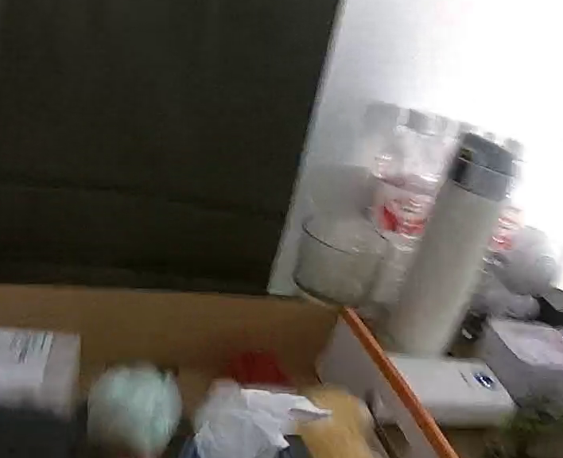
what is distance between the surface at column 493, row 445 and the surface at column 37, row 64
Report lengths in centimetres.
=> 47.1 cm
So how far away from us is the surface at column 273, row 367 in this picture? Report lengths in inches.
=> 18.0 in
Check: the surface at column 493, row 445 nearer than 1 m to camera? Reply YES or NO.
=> YES
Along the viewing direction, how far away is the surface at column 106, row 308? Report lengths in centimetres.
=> 42.0 cm
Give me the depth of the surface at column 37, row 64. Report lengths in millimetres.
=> 384 mm
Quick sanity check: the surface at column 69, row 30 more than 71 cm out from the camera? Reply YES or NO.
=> NO
